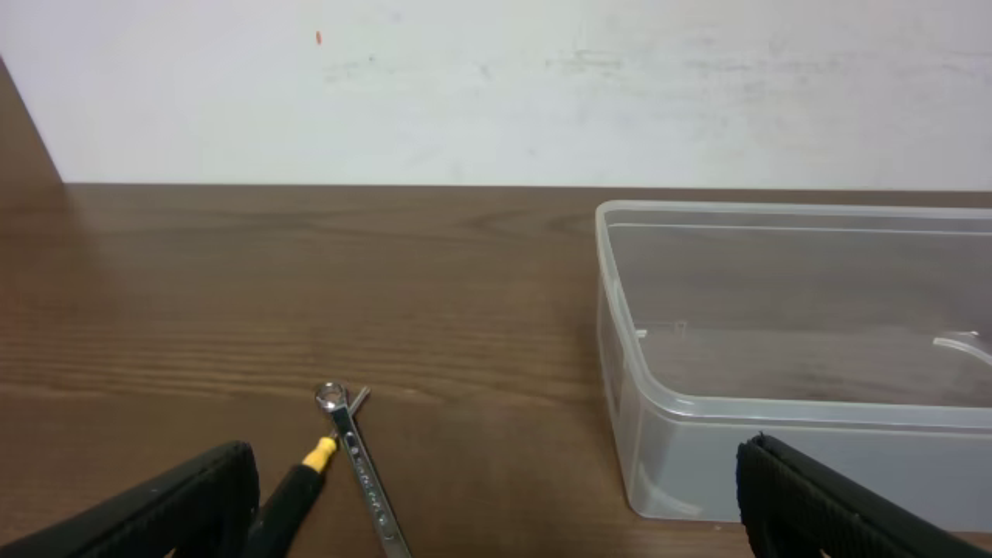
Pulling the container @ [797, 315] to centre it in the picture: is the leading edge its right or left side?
Left.
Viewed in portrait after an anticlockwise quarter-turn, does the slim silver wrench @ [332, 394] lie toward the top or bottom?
Bottom.
